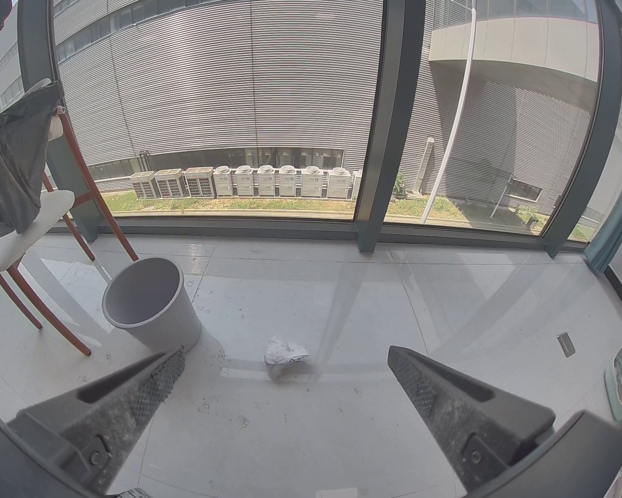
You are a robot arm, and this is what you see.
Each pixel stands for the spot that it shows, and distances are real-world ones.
The straight-line distance between pixel <258, 438> and pixel <423, 313> is 66.2 centimetres.
Along the camera's viewing axis, pixel <191, 407> is 44.1 centimetres out.
From the viewpoint of this photo, pixel <186, 136> is 73.4 centimetres away.
Relative to the camera, pixel <258, 438> sits at a depth of 41.6 centimetres.
Pixel <267, 256> is farther from the camera than pixel <423, 313> by 15.6 centimetres.
Going straight from pixel <142, 188> to pixel <212, 305> covers 72.5 centimetres.
